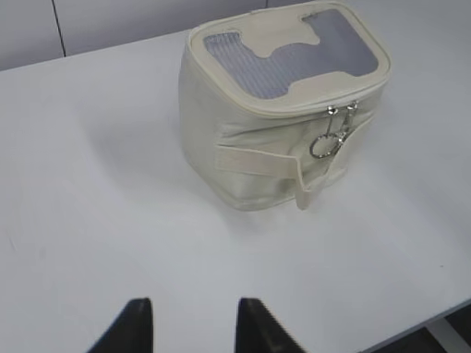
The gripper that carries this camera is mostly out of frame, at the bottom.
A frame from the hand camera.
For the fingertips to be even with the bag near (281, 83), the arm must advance 31 cm.
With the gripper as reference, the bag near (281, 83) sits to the right.
